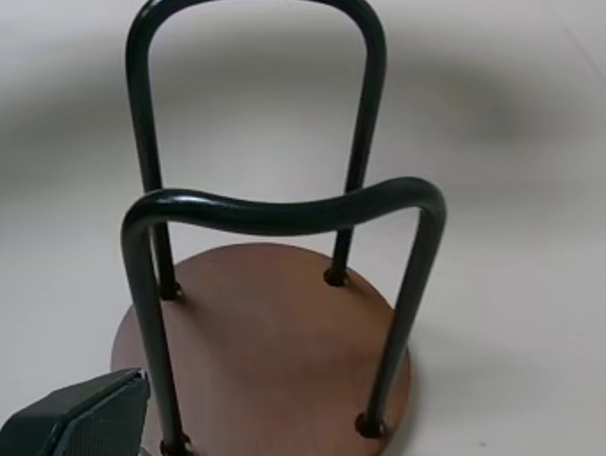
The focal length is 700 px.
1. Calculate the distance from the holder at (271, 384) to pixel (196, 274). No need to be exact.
~5 cm
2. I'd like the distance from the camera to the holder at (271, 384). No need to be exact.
~23 cm
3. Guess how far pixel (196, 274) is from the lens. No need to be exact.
~26 cm
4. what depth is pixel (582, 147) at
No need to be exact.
~34 cm
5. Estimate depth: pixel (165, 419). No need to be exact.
~20 cm
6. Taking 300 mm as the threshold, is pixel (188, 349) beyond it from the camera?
no
